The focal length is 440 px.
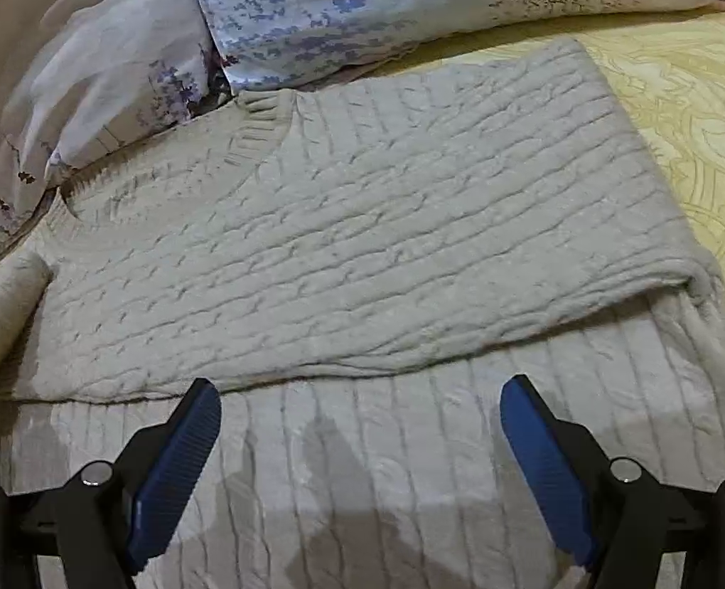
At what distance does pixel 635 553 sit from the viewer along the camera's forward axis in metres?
0.051

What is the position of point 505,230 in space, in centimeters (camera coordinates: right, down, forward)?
(5.3, -2.4, 15.7)

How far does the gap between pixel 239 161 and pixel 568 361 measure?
19.5 cm

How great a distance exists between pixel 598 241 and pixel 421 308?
6.6cm

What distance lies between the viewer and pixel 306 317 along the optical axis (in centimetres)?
16.8

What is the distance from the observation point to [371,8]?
20.1cm

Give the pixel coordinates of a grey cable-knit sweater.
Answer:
(364,250)

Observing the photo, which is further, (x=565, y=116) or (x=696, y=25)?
(x=696, y=25)

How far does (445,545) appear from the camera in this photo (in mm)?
118

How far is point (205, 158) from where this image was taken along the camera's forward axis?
0.248 meters

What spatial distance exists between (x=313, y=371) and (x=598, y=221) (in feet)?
0.377

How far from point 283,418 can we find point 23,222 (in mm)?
323

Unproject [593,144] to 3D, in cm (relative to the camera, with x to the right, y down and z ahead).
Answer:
(9.2, -5.9, 15.0)

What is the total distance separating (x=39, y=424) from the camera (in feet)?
0.611

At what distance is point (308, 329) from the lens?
0.164 m

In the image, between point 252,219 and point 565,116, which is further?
point 252,219

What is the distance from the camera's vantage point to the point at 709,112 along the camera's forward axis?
6.38 inches

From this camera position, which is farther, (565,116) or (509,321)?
(565,116)
